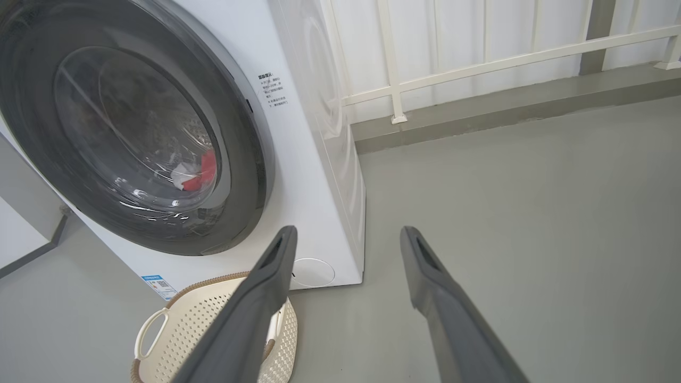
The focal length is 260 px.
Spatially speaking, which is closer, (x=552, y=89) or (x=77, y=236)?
(x=552, y=89)

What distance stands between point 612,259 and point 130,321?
1203 mm

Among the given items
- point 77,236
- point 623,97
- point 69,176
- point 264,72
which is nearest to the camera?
point 264,72

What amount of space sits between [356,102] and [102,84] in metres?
0.91

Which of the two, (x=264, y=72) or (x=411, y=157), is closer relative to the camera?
(x=264, y=72)

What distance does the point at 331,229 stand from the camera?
516 mm

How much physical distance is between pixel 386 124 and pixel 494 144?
455mm

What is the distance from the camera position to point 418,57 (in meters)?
1.09

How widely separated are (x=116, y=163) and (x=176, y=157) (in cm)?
11.2

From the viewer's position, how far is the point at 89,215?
51.0 cm

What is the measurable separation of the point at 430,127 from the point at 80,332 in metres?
1.40

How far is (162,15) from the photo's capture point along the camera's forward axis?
299 millimetres

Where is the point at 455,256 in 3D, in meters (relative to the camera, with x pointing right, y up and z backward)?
(0.270, -0.154, -0.611)

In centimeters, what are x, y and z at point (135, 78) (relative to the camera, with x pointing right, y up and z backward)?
(-35.3, 19.3, -43.9)

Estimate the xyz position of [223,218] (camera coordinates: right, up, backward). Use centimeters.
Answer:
(-20.9, -5.1, -46.9)

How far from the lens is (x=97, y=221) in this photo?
515 millimetres

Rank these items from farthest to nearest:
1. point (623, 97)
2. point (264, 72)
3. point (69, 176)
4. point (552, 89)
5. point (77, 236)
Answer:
point (77, 236) > point (552, 89) > point (623, 97) > point (69, 176) > point (264, 72)

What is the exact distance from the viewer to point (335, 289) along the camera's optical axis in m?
0.63

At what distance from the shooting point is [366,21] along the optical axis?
1023mm

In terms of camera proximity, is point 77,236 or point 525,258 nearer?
point 525,258

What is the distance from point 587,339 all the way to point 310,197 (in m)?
0.52

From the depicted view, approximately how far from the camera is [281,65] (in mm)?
358

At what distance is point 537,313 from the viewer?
46.2 centimetres
